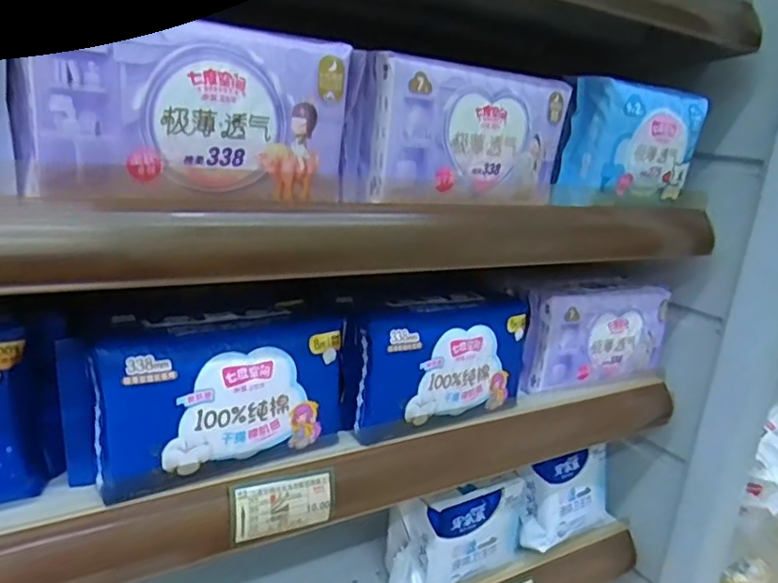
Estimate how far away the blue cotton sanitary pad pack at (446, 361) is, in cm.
43.2
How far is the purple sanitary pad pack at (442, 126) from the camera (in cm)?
38.4
